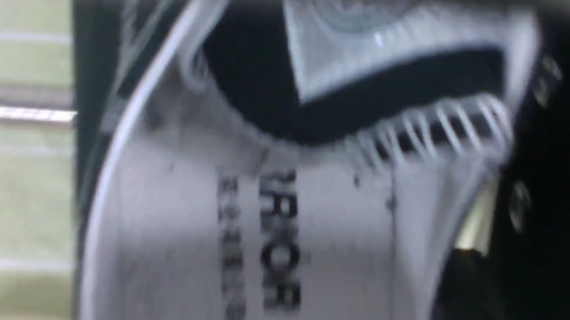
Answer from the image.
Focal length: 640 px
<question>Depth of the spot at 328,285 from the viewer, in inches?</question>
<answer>Somewhere near 5.7 inches.</answer>
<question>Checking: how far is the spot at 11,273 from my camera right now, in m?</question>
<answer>Estimated at 0.236 metres.</answer>
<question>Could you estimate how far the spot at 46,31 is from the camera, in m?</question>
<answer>Estimated at 0.236 metres.</answer>
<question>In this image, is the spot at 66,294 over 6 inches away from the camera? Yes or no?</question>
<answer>yes</answer>
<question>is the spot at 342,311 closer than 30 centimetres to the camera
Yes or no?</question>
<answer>yes</answer>
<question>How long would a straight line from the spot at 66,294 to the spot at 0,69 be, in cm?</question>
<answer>I get 8.4 centimetres.</answer>
